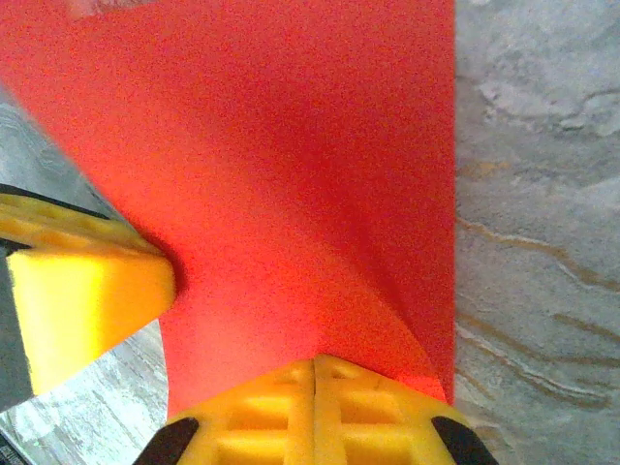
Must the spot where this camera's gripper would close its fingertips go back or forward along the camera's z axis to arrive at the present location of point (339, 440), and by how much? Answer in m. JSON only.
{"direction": "back", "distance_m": 0.036}

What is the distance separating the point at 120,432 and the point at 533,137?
212 millimetres

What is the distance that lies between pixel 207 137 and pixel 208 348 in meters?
0.06

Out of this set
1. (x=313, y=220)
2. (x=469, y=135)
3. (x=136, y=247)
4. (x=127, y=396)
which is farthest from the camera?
(x=127, y=396)

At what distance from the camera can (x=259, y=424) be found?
7.2cm

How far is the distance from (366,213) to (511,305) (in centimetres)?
3.0

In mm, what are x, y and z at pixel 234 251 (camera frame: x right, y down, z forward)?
(-20, 5, 99)

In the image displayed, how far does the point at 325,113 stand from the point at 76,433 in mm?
255

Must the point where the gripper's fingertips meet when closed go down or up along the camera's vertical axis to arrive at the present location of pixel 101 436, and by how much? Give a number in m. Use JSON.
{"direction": "down", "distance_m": 0.075}

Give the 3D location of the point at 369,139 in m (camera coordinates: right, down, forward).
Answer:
(0.011, -0.017, 0.070)

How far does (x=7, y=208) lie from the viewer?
4.20 inches

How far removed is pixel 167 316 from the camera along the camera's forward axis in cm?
12.5

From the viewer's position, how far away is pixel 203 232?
0.10m

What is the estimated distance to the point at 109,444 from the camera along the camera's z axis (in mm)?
198

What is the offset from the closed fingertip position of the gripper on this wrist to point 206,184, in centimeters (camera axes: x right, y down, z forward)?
(-2.8, -4.8, 0.5)

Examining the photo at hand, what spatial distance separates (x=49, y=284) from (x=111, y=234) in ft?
0.11

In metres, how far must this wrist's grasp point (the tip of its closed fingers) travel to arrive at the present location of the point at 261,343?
0.02

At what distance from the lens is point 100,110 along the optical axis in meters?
0.12

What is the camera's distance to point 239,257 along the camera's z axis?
0.10 meters

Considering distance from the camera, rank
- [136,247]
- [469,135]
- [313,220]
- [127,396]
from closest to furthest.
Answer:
[469,135]
[313,220]
[136,247]
[127,396]

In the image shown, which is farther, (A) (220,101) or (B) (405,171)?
(A) (220,101)

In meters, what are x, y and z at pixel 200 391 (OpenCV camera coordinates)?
(-0.037, 0.053, 0.125)

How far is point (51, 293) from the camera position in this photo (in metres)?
0.09

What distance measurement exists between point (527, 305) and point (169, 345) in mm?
111

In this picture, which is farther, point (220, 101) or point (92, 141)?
point (92, 141)

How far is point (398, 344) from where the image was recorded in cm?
7.8
